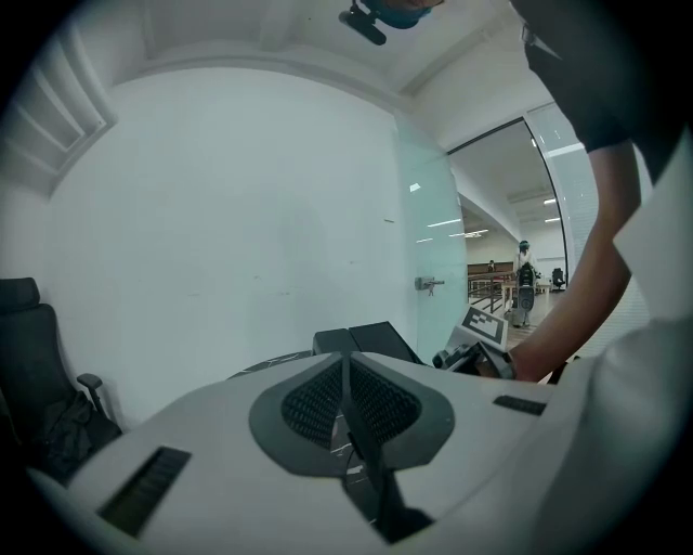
**I'm wondering how far the spot at pixel [272, 259] is from the spot at pixel [366, 125]. [inches] Just the number.**
44.1

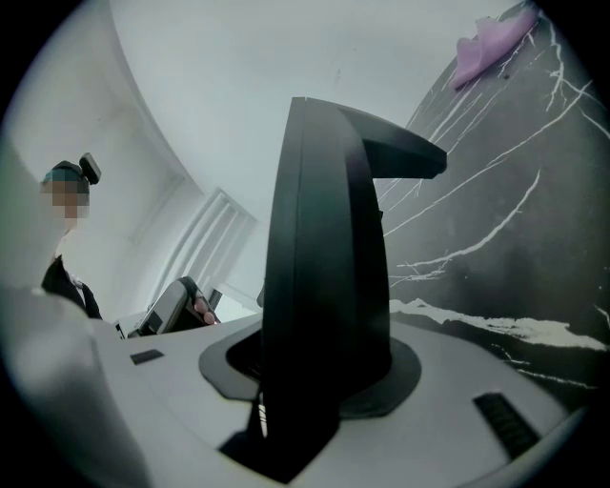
**I'm wondering how far the spot at pixel [275, 213] is from the telephone at [328, 238]. [inches] Just the number.**
1.0

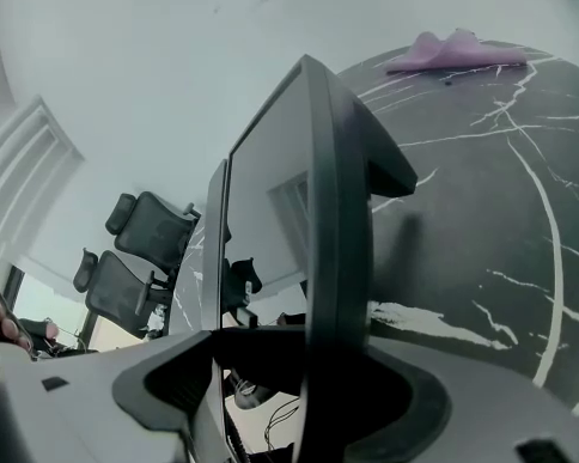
**I'm wondering how far the spot at pixel [385, 262] is from the spot at pixel [189, 284]. [inches] Just the number.**
11.8

